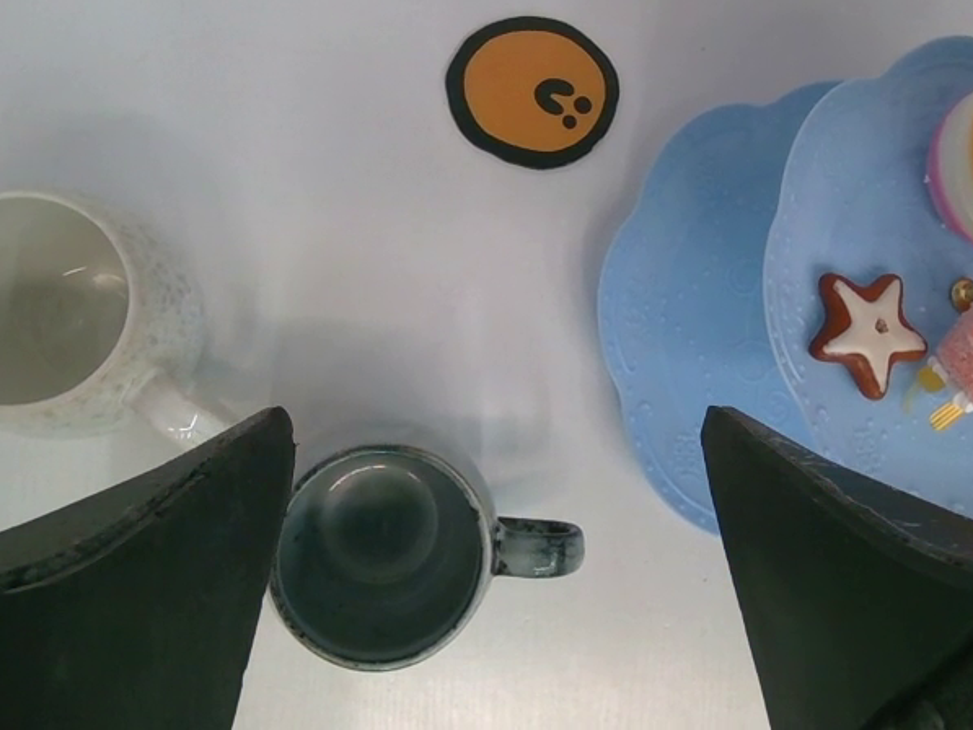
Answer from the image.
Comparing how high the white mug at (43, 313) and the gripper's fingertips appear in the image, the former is higher.
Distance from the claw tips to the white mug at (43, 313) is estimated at 250mm.
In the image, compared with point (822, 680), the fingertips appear higher.
